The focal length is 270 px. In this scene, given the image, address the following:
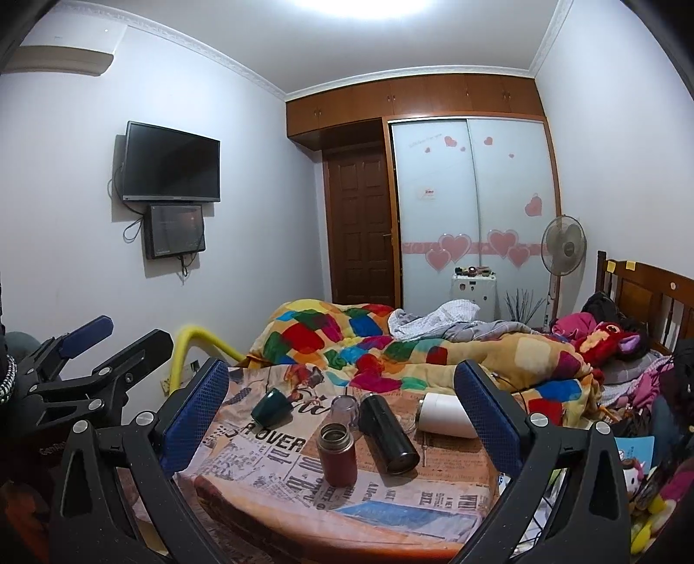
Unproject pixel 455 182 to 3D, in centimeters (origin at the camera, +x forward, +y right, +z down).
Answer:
(205.2, 101.3, -91.0)

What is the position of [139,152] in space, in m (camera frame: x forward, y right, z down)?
(0.989, -1.047, -0.707)

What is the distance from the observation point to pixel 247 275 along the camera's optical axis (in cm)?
203.1

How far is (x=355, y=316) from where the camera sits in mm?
1348

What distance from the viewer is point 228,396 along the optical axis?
2.697 ft

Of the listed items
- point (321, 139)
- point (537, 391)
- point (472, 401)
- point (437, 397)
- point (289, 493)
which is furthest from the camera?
point (321, 139)

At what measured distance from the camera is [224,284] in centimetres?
179.0

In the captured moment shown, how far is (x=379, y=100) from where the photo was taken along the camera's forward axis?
6.801ft

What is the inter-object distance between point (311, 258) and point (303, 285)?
0.356m

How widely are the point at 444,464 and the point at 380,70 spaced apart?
285.2cm

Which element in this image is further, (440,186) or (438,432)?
(440,186)

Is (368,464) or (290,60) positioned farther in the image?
(290,60)

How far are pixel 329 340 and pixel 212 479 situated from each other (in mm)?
785

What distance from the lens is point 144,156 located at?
1.023m

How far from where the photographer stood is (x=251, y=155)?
198.7 cm

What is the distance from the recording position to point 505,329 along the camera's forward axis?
869 mm

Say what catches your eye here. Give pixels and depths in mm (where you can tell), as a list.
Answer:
- white tumbler (444, 415): 446 mm
- dark green cup (271, 405): 558 mm
- clear cup (344, 408)
- black flask (387, 434): 436 mm

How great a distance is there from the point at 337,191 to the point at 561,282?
8.636ft
